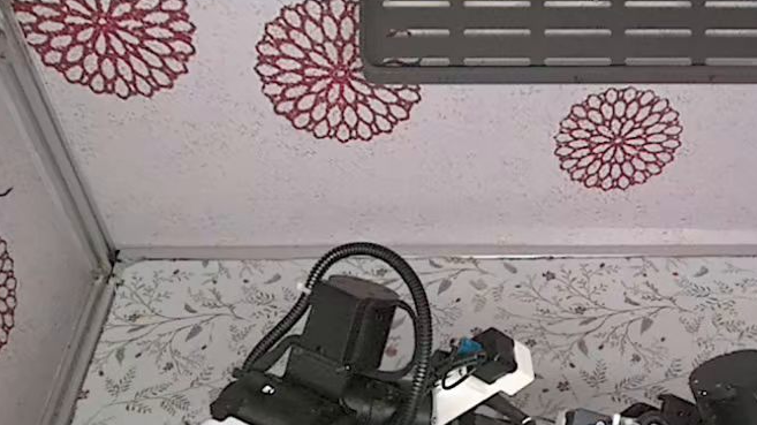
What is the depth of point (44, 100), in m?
1.056
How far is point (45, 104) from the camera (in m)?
1.060
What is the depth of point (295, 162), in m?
1.160
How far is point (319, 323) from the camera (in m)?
0.629
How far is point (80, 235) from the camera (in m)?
1.209
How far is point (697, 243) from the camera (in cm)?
127.5
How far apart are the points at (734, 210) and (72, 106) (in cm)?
90.7
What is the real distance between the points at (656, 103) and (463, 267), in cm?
34.2
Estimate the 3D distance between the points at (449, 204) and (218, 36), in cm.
38.1
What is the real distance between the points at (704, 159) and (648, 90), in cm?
14.4
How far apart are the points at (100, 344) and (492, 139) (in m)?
0.586
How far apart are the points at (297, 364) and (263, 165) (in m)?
0.601
